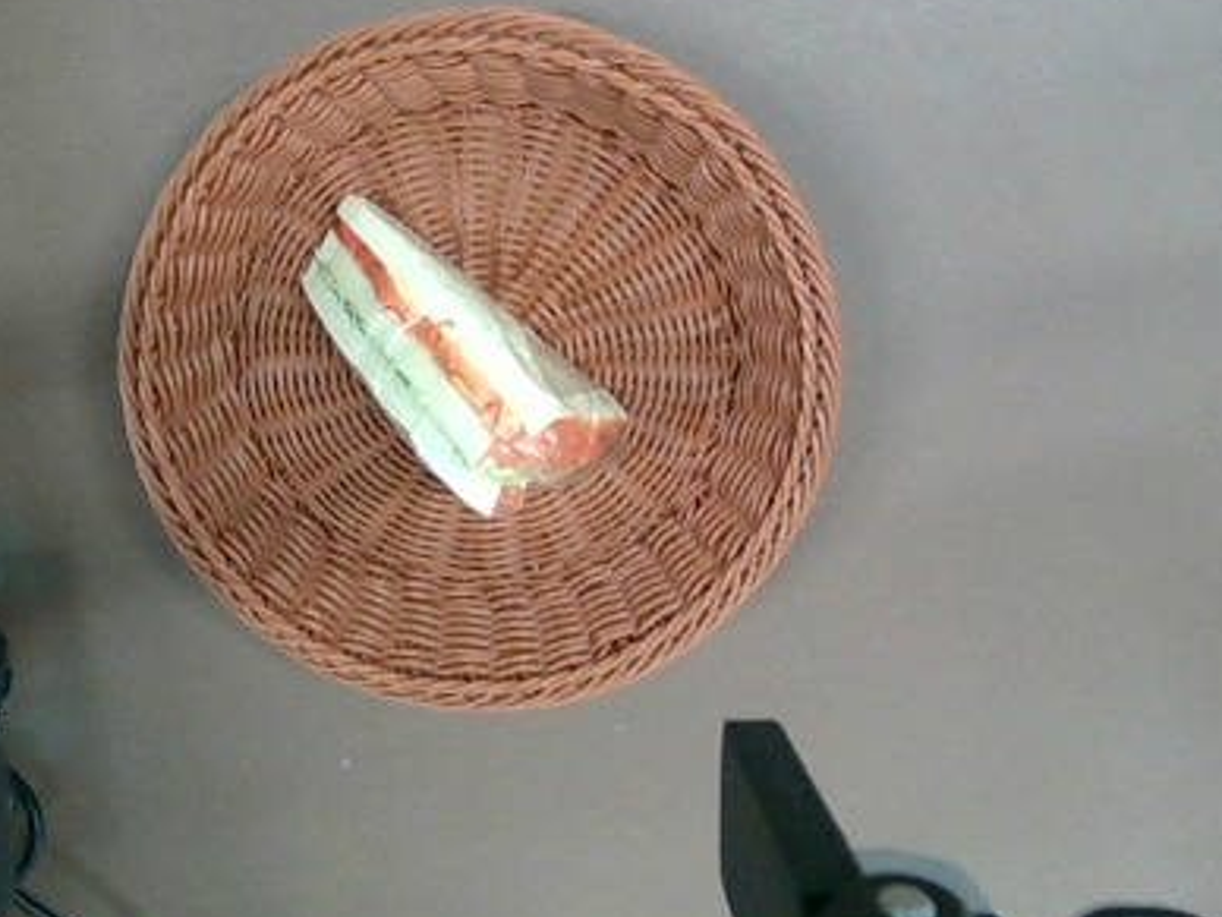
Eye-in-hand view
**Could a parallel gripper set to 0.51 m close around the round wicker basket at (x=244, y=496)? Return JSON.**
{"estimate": true}

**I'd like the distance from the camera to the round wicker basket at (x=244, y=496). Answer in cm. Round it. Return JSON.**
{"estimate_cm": 54}

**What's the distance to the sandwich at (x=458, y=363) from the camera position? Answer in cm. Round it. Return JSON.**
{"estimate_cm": 45}

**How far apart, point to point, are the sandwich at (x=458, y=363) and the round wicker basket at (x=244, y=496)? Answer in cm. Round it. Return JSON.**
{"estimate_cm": 15}

